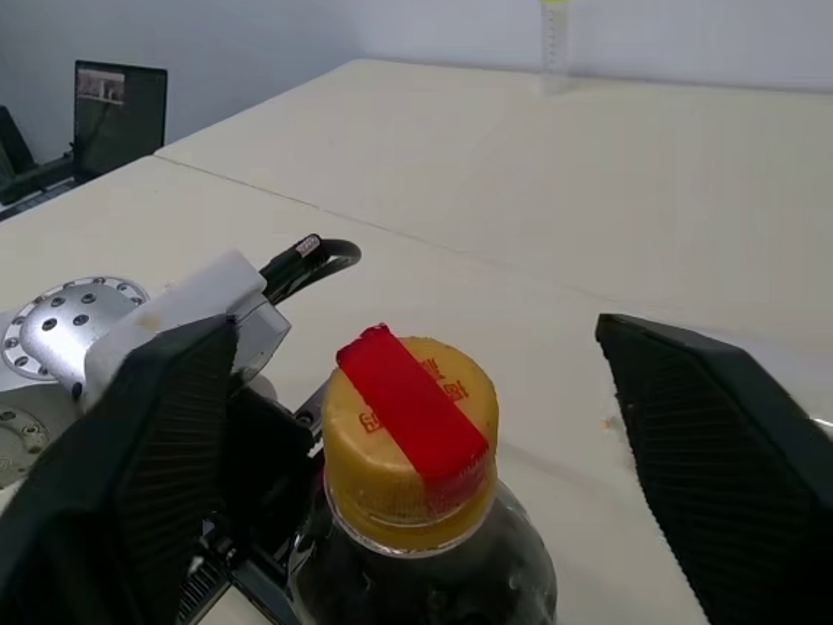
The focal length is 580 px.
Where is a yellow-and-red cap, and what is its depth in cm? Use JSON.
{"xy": [412, 419], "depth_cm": 8.7}
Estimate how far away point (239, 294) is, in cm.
14.6
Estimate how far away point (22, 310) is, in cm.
23.1
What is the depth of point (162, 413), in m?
0.069
